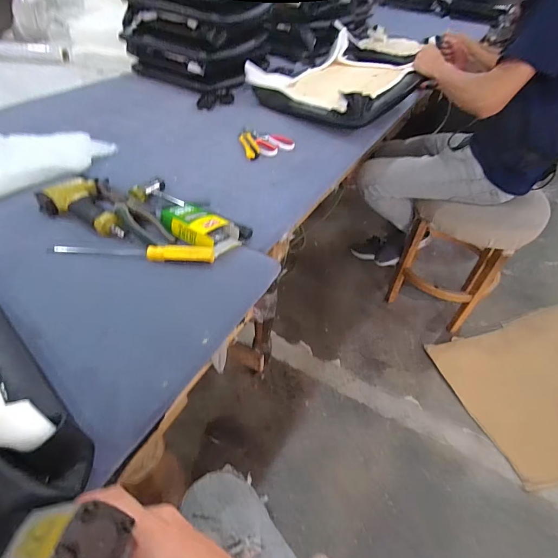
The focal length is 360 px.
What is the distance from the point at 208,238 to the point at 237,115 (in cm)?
71.7

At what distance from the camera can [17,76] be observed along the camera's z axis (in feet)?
5.682

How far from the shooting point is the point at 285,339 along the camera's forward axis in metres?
1.409

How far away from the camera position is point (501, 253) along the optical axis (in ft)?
4.033

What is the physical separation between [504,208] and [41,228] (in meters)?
1.340

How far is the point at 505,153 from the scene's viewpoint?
113.8 cm

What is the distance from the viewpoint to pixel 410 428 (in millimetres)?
1195

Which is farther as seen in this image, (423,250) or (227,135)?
(423,250)

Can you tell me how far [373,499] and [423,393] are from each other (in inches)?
16.22

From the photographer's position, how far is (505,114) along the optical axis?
1.092m

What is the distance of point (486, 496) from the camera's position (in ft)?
3.552

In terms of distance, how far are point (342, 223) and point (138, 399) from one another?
173.1 centimetres

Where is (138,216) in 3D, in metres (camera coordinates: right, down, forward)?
(-0.266, -0.118, 0.674)

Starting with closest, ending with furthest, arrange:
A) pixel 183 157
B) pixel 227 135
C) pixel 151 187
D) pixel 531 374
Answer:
pixel 151 187 → pixel 183 157 → pixel 227 135 → pixel 531 374

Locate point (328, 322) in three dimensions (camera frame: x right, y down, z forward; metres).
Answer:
(0.203, 0.180, 1.470)

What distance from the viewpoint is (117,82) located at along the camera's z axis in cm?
133.2

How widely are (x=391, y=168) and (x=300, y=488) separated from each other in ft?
3.440

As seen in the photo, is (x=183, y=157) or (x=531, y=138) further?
(x=531, y=138)

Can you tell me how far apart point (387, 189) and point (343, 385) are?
71.8 centimetres

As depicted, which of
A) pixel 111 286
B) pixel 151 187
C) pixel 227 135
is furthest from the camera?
pixel 227 135

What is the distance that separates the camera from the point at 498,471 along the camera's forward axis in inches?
44.61

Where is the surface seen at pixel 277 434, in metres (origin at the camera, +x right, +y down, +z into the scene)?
(-0.004, 0.513, 1.173)

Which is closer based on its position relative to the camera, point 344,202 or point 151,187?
point 151,187
